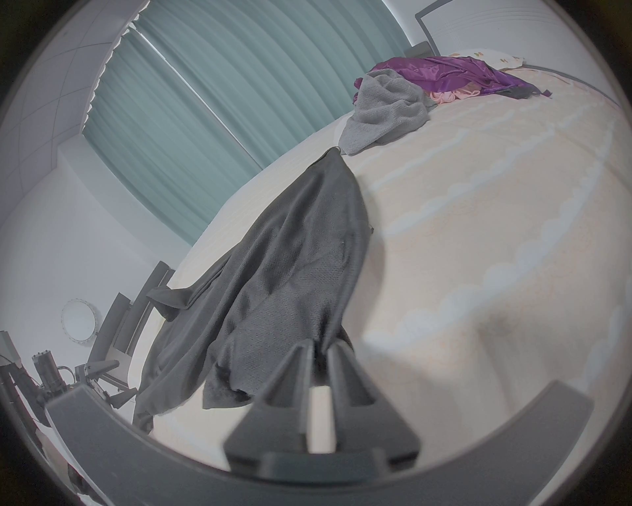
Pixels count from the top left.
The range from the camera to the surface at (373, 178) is 192 mm.
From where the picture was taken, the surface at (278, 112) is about 1120 mm away.
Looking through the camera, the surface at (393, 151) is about 207 mm away.
